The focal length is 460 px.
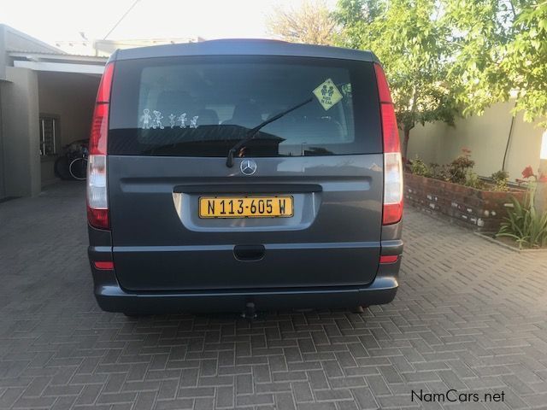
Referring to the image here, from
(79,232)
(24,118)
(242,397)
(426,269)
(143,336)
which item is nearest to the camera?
(242,397)

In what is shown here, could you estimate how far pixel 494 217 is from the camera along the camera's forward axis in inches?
268

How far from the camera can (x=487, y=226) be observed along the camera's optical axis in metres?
6.85

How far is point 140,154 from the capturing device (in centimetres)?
266

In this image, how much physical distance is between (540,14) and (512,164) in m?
5.00

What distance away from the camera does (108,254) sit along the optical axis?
273 cm

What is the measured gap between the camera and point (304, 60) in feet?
9.16

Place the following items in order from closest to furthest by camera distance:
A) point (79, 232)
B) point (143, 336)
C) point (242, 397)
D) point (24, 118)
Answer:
point (242, 397)
point (143, 336)
point (79, 232)
point (24, 118)

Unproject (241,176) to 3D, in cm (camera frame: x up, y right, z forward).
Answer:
(17, -19, 269)

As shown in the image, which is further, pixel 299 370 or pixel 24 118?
pixel 24 118

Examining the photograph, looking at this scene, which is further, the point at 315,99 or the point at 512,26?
the point at 512,26

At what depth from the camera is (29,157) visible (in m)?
9.61

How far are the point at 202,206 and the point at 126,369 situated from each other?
122 cm

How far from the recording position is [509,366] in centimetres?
304

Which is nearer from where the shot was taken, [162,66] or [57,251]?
[162,66]

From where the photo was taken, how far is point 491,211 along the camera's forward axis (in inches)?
267

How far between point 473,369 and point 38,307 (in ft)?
11.5

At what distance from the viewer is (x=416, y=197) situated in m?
9.16

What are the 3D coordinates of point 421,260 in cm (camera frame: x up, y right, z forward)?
(-67, 180, 555)

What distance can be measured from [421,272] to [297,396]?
2.78 m

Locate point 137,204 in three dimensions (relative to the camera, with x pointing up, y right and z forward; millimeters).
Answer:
(3, -802, 2684)

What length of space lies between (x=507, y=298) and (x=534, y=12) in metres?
2.79

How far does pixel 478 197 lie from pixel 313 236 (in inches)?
195
